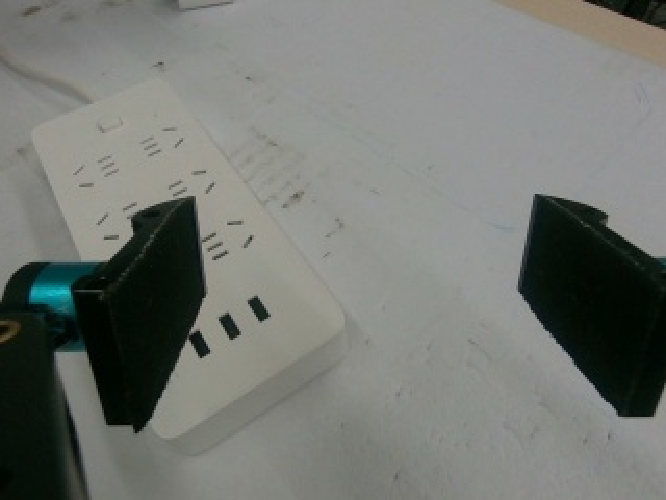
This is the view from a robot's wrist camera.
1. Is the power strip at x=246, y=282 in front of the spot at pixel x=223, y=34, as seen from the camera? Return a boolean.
true
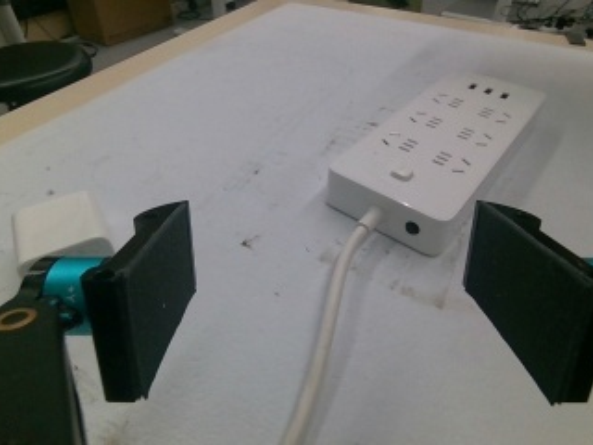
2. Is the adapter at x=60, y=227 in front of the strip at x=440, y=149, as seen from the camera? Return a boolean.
true
